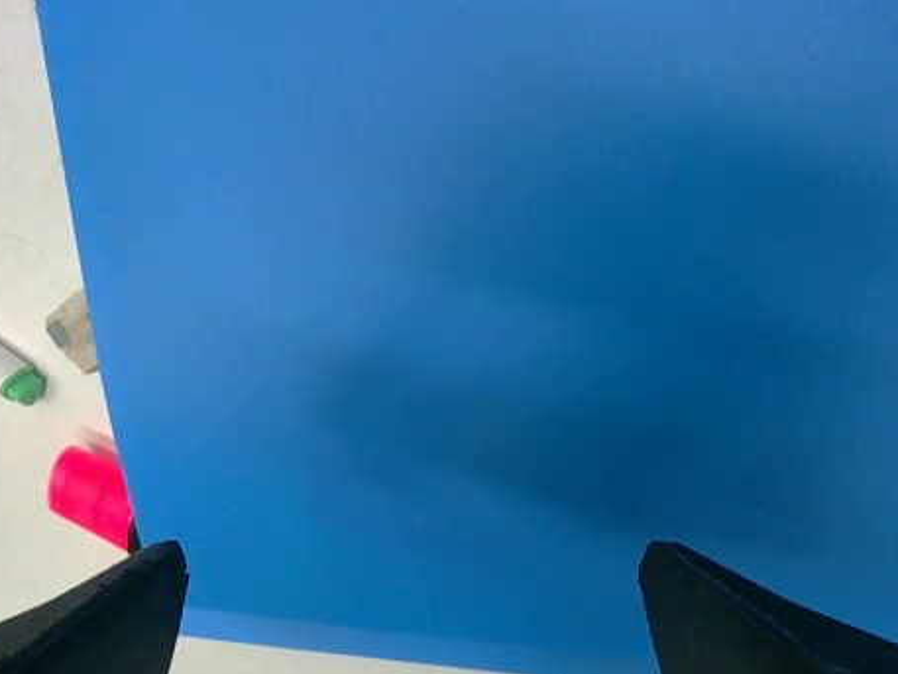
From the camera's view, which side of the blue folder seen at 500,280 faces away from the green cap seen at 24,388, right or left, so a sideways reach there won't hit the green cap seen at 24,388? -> right
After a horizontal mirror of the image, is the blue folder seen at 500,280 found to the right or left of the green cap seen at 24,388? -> left
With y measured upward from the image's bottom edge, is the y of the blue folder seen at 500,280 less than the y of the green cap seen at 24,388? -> no
